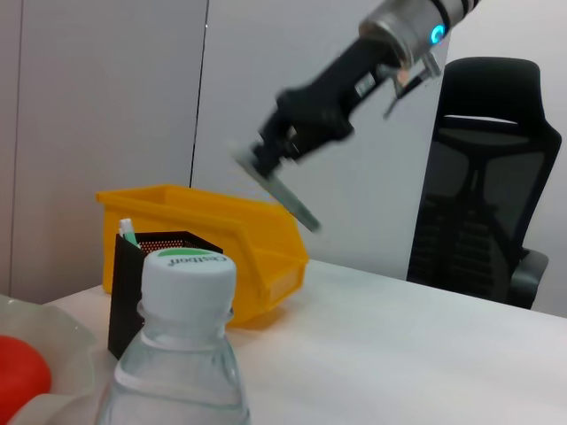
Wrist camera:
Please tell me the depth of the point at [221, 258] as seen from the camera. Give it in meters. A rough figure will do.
Approximately 0.19 m.
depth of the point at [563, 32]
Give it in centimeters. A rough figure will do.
Approximately 182 cm.
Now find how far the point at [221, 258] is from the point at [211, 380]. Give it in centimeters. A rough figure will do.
Approximately 4 cm.
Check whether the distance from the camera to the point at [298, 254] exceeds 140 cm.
No.
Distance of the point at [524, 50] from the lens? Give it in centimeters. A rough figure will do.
Approximately 186 cm.
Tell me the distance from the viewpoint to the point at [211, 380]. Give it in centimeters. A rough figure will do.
Approximately 18 cm.
